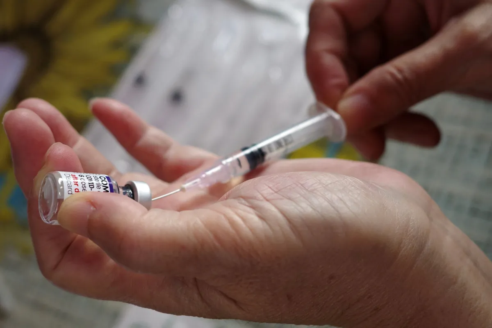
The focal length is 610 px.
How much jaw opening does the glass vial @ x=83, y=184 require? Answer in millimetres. about 18 millimetres
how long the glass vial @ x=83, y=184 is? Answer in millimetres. about 34 millimetres
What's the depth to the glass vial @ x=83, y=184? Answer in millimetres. about 188 millimetres
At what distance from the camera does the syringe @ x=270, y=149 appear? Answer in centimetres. about 26.2 centimetres
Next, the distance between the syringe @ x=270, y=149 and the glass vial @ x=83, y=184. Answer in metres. about 0.096 metres
